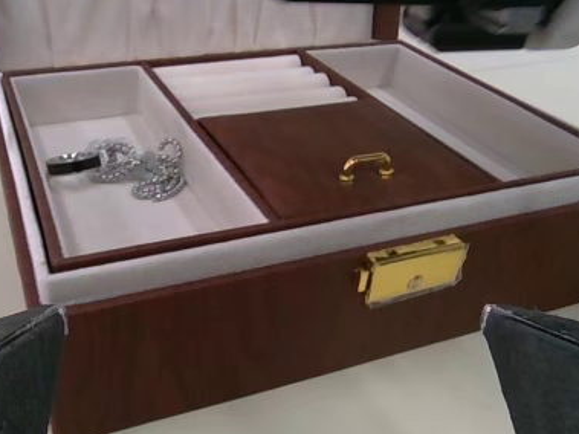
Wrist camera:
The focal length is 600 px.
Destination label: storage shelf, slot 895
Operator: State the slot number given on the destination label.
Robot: The slot number on the label is 895.
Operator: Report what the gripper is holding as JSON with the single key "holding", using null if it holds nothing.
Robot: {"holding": null}
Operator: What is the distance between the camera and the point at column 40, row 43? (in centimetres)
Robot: Approx. 29.0 cm.
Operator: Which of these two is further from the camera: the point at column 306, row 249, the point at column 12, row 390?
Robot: The point at column 306, row 249.
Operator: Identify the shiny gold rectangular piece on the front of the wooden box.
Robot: It is a metal latch for closing the box.
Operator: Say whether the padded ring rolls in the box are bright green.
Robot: No, the padded rolls are white.
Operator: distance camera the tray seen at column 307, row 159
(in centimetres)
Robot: Approx. 21.1 cm.
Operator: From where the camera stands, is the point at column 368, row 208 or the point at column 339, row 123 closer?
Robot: The point at column 368, row 208.
